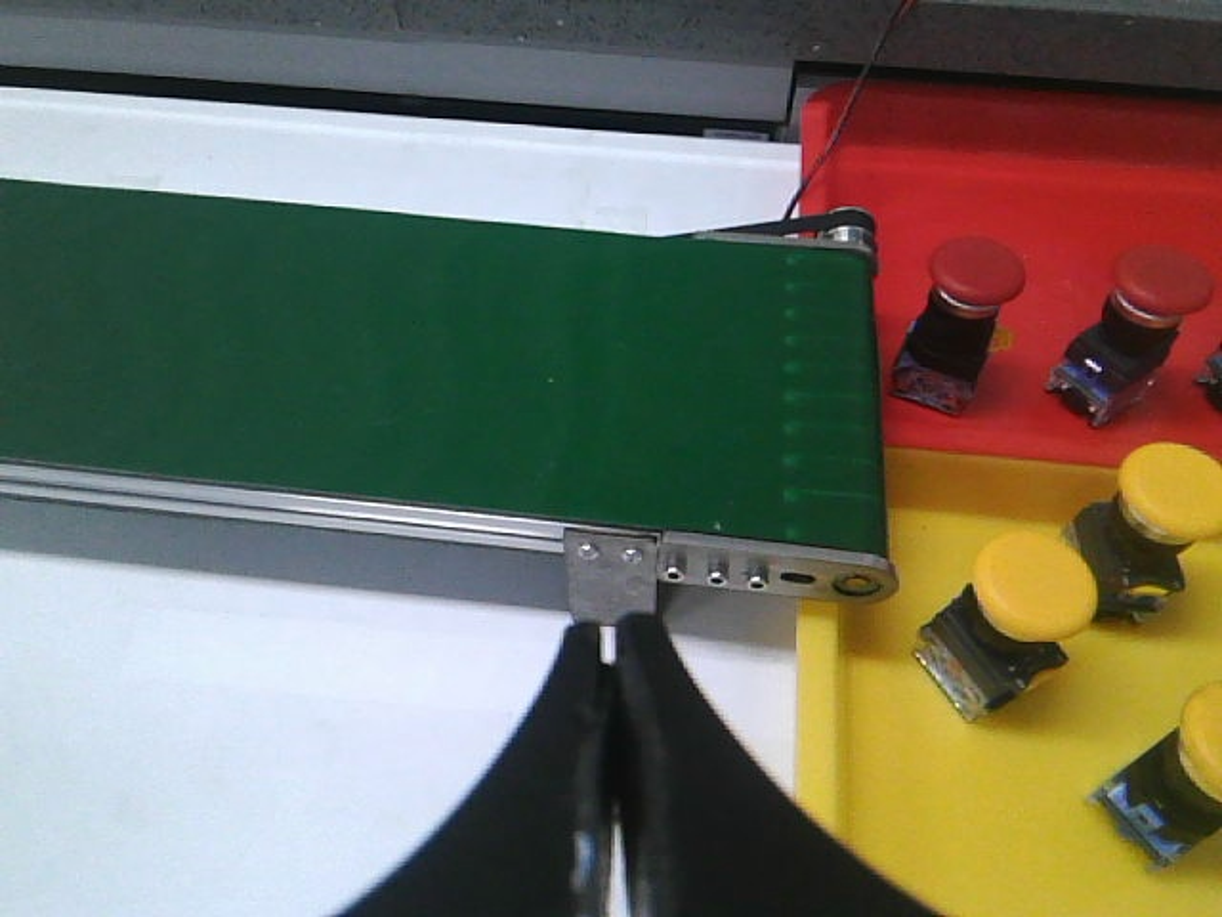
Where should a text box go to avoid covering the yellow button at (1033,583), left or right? Left
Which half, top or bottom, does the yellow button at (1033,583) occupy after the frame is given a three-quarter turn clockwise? Top
